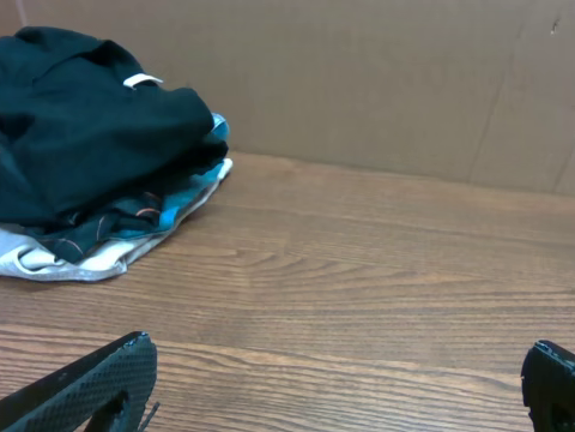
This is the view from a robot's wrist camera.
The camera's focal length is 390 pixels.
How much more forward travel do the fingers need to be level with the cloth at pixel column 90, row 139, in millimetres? 231 millimetres or so.
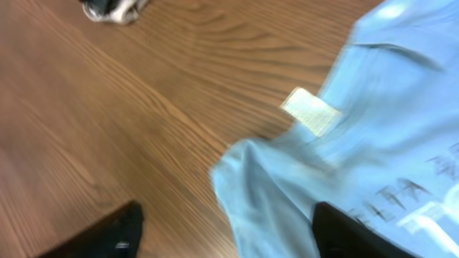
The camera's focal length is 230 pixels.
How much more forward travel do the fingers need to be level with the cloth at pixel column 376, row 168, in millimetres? 88 millimetres or so.
